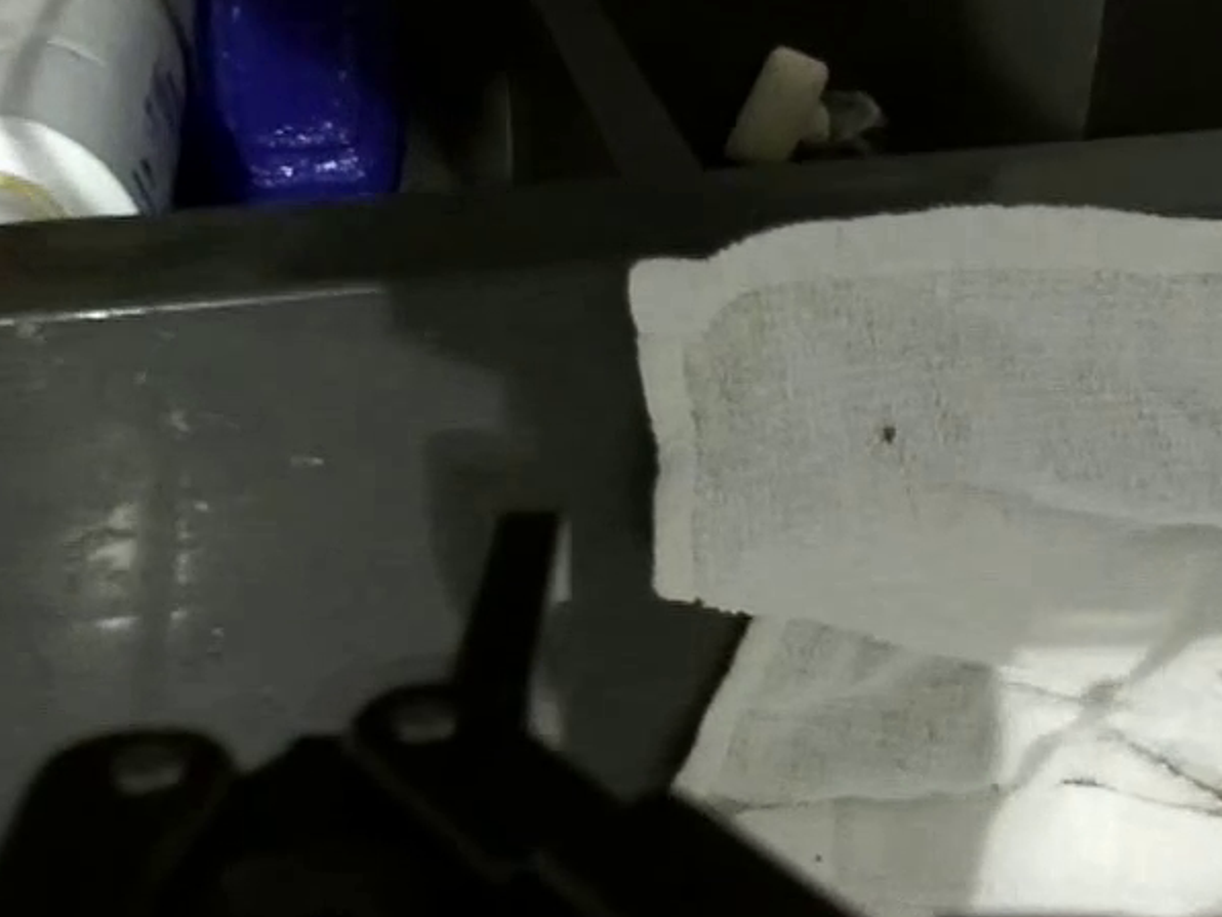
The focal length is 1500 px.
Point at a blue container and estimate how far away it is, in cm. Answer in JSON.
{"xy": [298, 111], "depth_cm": 55.7}
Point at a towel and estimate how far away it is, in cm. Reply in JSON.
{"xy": [1063, 440], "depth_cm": 35.4}
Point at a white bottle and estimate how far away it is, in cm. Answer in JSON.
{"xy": [42, 136], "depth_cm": 39.2}
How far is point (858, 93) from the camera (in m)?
0.63
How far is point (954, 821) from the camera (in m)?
0.42
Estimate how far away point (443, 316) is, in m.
0.31
